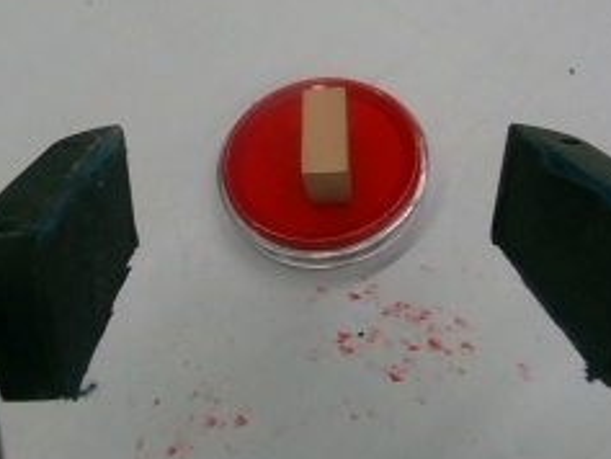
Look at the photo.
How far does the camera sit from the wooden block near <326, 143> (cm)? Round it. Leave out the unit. 19
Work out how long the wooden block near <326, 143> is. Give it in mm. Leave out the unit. 40
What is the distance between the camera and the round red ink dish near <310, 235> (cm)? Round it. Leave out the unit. 20
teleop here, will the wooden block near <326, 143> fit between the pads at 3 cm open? Yes.
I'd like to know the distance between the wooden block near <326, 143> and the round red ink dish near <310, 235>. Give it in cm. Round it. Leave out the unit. 3
